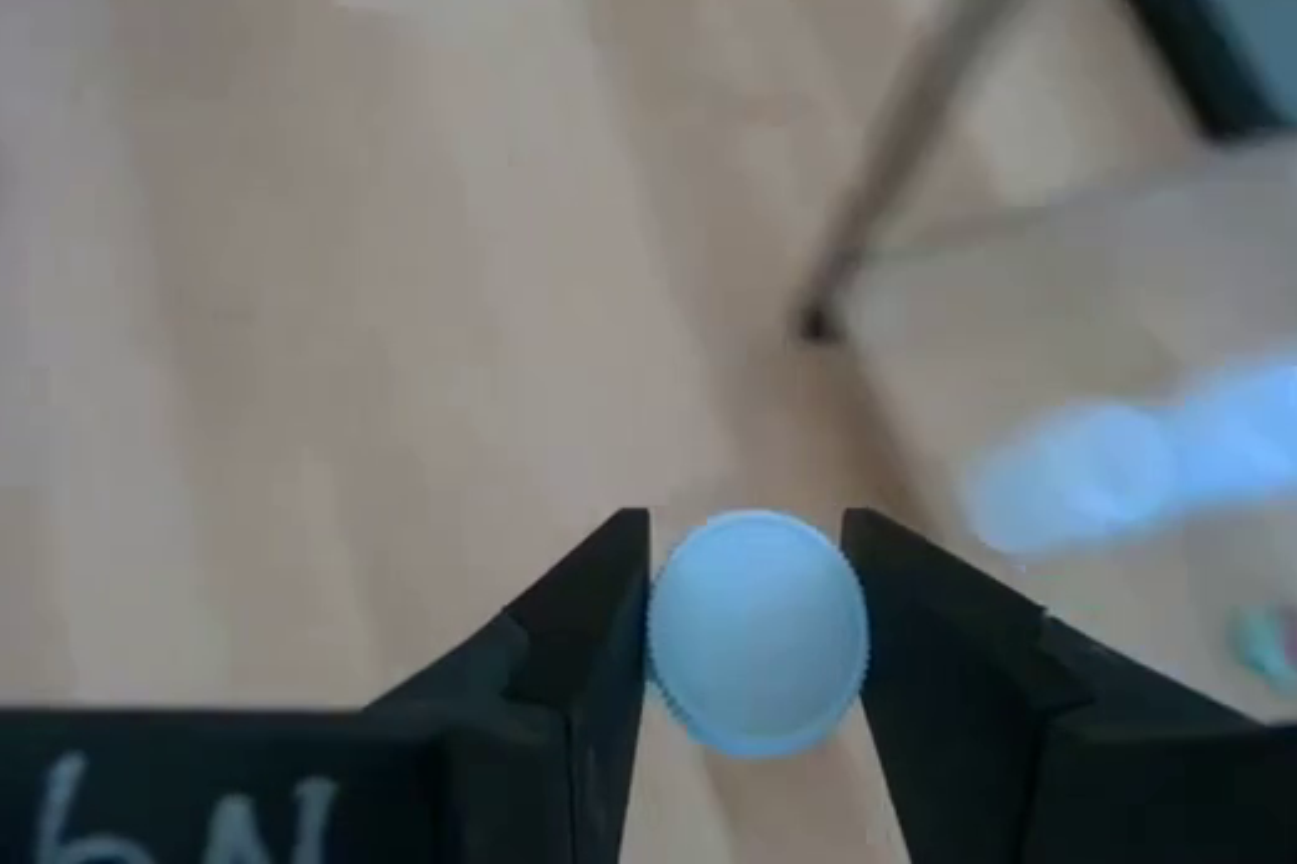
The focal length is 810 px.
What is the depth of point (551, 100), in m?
0.33
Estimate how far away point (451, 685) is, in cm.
6.2
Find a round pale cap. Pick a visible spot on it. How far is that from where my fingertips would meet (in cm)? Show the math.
Where the fingertips would meet: at (741, 550), depth ~ 10.9 cm
Round pale cap: at (758, 633), depth ~ 9.1 cm
Ahead = object depth - fingertip depth = 9.1 - 10.9 = -1.8 cm
Right of the fingertips ~ 0.0 cm
Down from the fingertips ~ 0.6 cm
Straight-line distance = sqrt(ahead**2 + right**2 + down**2) = sqrt((-1.8)**2 + 0.0**2 + 0.6**2) = 1.9 cm
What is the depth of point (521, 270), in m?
0.31
